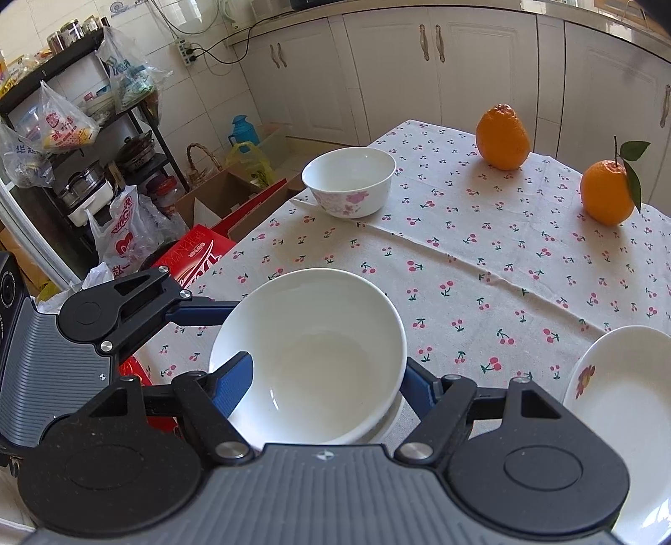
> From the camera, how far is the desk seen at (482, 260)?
roughly 285 mm
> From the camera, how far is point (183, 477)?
roughly 46 mm
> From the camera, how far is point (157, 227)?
roughly 1071 mm
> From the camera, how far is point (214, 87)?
roughly 1441 mm
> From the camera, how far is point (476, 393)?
roughly 83 mm
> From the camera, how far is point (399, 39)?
roughly 837 mm
